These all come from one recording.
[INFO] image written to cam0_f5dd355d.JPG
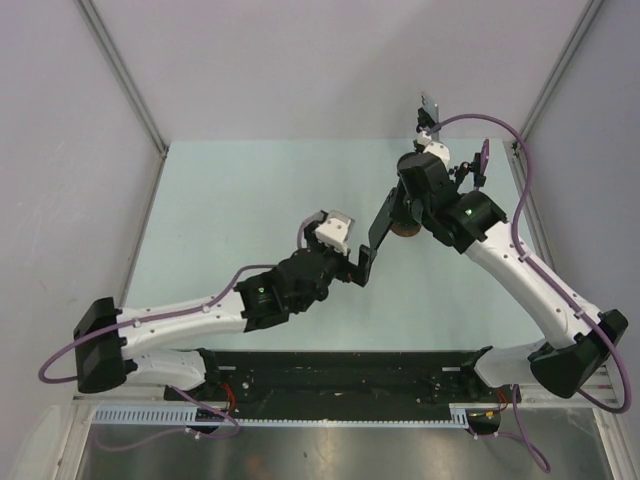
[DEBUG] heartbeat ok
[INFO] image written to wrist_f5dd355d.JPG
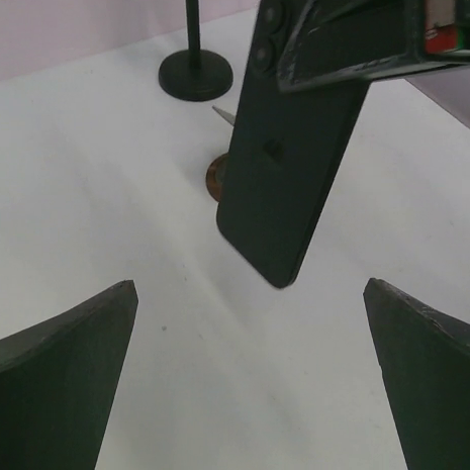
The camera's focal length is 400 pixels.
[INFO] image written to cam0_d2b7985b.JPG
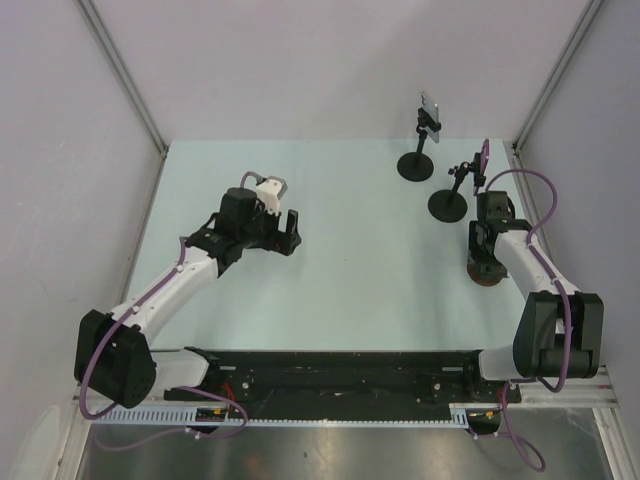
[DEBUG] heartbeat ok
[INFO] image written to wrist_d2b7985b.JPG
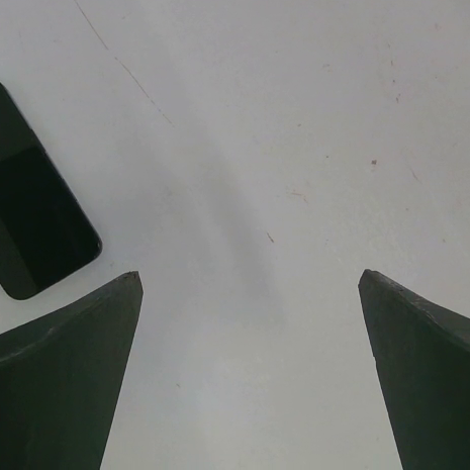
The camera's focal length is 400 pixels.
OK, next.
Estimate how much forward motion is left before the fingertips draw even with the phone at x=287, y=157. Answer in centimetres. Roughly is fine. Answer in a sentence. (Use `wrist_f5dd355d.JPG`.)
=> The phone at x=287, y=157 is 7 centimeters ahead.
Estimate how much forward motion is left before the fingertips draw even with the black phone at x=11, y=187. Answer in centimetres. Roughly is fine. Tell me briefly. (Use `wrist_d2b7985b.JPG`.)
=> About 11 centimeters.
